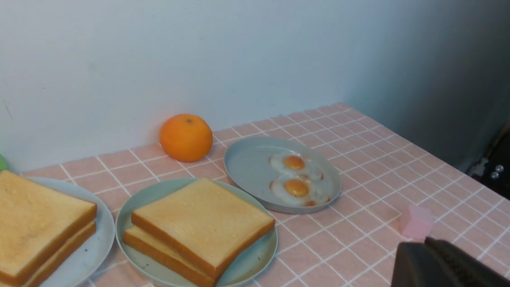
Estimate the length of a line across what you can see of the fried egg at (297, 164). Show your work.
True size ≈ 9.4 cm
Endpoints: (269, 159), (321, 170)
Size in pixels = √((321 - 269)² + (170 - 159)²) = 53 px
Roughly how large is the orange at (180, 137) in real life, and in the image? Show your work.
True size ≈ 8.3 cm
Endpoints: (159, 137), (212, 137)
Size in pixels = 212 - 159 = 53 px
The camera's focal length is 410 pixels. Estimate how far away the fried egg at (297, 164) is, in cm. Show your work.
Distance from the camera = focal length · true size / size in pixels = 410 · 9.4 / 53 = 72.7 cm
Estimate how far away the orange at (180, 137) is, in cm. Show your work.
Distance from the camera = focal length · true size / size in pixels = 410 · 8.3 / 53 = 64.2 cm
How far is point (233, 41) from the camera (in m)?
0.677
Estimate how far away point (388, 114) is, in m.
1.172
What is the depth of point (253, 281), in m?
0.511
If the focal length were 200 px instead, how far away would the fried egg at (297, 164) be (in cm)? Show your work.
Distance from the camera = focal length · true size / size in pixels = 200 · 9.4 / 53 = 35.5 cm
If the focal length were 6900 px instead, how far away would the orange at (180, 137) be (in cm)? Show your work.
Distance from the camera = focal length · true size / size in pixels = 6900 · 8.3 / 53 = 1080.6 cm
